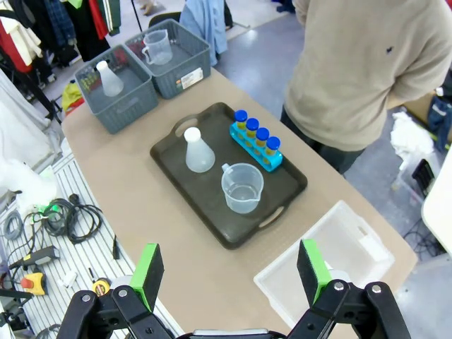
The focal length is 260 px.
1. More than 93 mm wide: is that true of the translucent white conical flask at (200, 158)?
no
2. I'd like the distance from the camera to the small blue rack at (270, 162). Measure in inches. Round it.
26 in
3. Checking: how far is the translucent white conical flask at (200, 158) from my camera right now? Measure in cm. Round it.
67 cm
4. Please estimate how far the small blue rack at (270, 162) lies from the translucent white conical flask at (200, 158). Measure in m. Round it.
0.19 m
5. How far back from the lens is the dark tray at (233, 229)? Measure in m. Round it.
0.65 m
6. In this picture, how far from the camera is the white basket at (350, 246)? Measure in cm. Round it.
60 cm
